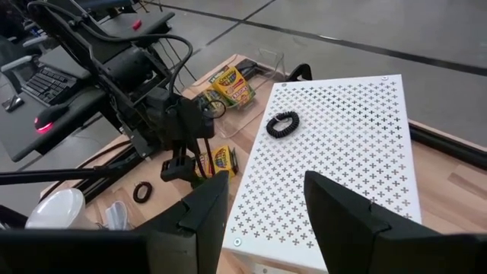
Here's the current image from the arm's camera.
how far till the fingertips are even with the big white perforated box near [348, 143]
Close to 9.0 in.
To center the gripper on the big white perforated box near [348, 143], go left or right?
I'm going with right.
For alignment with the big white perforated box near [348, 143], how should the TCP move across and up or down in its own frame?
Move the gripper 5.4 in right and 2.9 in down.
